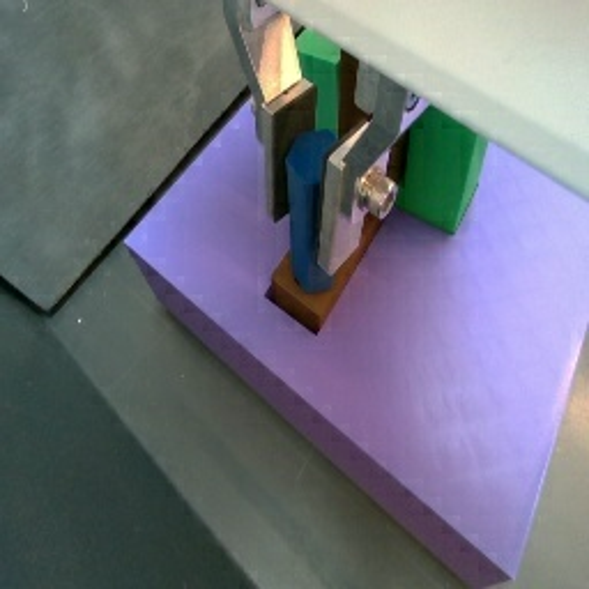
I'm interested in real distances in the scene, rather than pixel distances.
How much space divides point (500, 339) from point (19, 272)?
318mm

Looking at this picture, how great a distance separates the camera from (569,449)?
0.602 ft

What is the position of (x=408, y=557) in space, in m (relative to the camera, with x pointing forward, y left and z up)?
(0.173, -0.059, -0.095)

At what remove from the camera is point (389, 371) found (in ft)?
0.53

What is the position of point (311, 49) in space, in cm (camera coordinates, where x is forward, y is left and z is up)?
(18.5, -1.3, 9.6)

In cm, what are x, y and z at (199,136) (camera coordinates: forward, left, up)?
(34.1, 8.4, 11.4)

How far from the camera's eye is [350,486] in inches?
7.53

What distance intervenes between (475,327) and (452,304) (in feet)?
0.04

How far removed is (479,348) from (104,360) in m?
0.24

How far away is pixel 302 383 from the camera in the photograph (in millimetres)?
165

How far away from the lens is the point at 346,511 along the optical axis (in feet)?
0.61

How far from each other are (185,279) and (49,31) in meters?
0.22

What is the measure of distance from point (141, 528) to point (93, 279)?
185 mm

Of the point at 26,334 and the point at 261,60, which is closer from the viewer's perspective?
the point at 261,60

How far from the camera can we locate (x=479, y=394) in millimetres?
149

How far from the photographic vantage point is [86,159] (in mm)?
293

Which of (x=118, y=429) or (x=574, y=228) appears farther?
(x=118, y=429)

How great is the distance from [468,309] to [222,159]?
0.17 m

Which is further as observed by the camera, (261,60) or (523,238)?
(523,238)

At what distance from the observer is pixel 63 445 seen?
168mm

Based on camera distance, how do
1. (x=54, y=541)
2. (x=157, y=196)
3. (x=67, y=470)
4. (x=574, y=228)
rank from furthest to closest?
(x=157, y=196) > (x=574, y=228) > (x=67, y=470) > (x=54, y=541)

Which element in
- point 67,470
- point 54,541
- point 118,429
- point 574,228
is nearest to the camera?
point 54,541

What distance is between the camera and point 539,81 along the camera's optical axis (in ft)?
0.18
